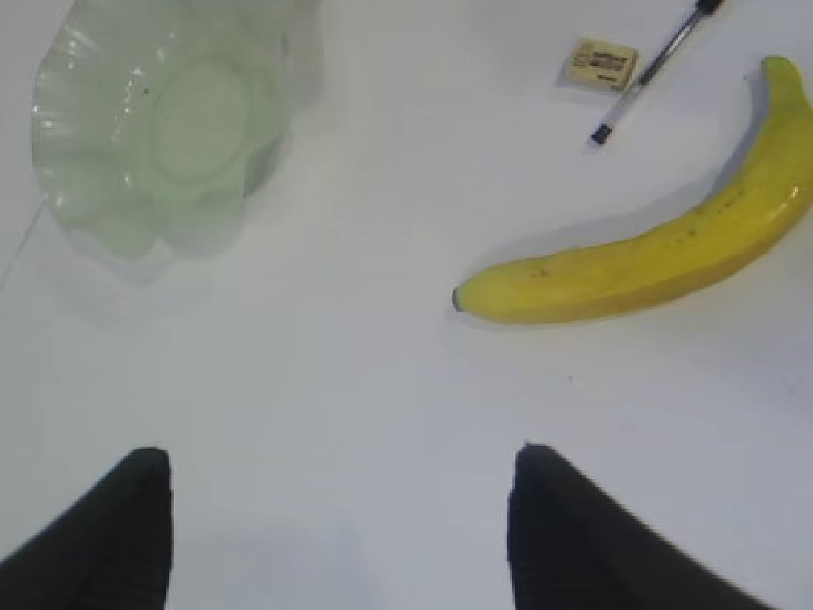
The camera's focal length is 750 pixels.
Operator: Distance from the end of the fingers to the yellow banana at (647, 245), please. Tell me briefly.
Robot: 28.9 cm in a straight line.
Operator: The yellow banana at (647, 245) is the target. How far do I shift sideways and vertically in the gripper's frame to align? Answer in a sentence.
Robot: The gripper should go 14.8 cm to the right and 3.0 cm down.
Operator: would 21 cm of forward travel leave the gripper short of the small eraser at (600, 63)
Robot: yes
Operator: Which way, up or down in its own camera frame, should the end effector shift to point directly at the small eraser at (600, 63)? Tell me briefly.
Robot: Up, in its own frame.
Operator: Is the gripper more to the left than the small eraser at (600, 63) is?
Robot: yes
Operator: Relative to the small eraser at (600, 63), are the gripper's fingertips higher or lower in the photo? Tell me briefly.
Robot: In the photo, the gripper's fingertips appear lower than the small eraser at (600, 63).
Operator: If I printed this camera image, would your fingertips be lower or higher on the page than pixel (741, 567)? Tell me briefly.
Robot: The fingertips are higher in the camera image.
